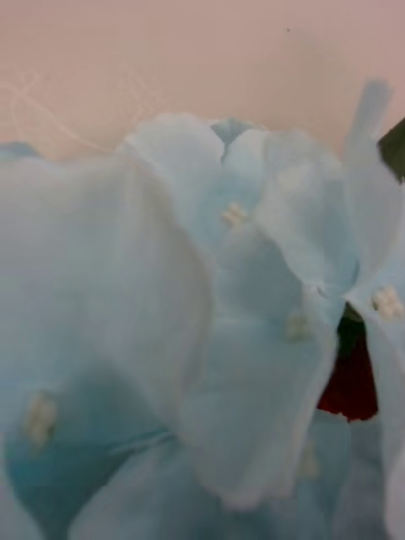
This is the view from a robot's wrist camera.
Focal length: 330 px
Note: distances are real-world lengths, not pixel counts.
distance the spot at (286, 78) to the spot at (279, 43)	16 mm
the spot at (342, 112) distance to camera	151 mm
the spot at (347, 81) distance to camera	151 mm
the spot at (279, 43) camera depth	144 mm
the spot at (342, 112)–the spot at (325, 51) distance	28 mm
